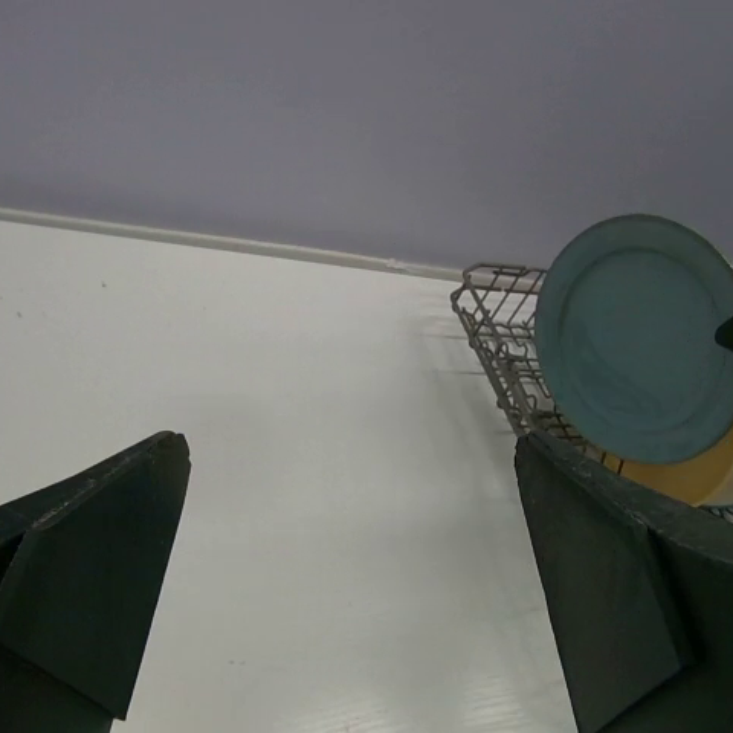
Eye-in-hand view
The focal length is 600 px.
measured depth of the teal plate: 20in.
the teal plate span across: 6in.
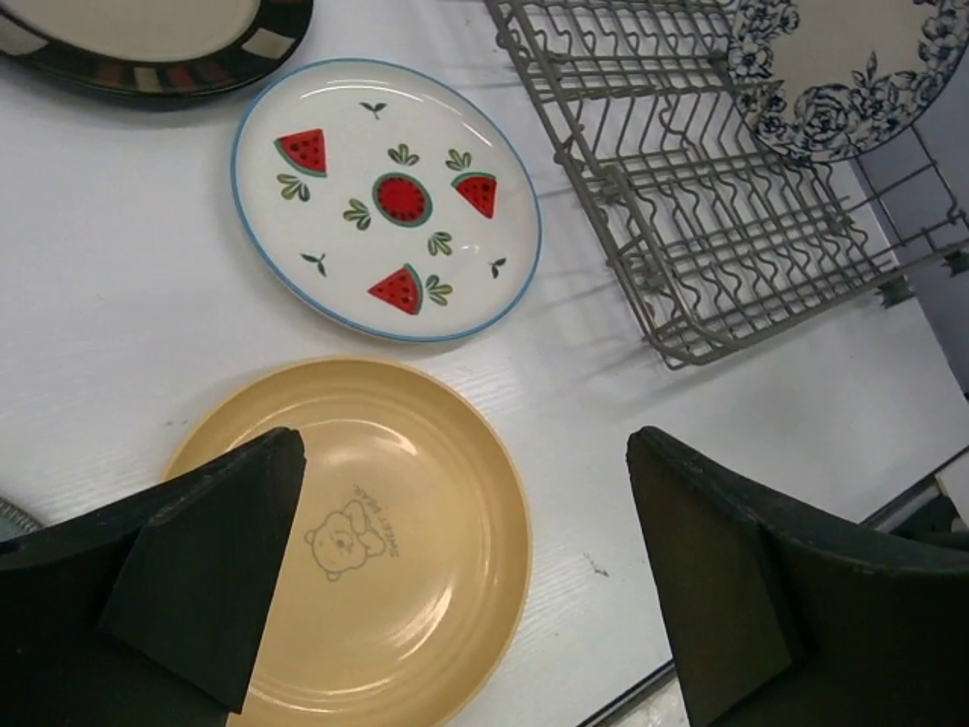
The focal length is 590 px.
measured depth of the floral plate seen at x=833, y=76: 21in.
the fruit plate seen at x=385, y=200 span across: 8in.
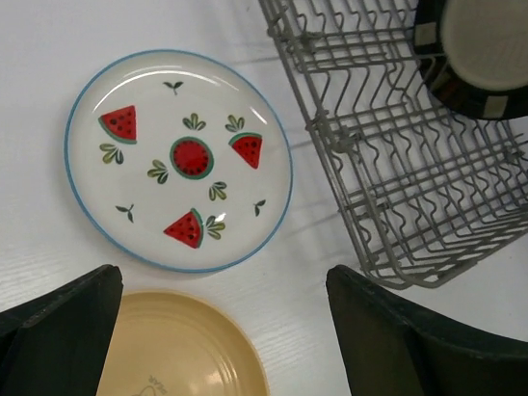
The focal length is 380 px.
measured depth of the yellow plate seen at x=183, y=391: 12in.
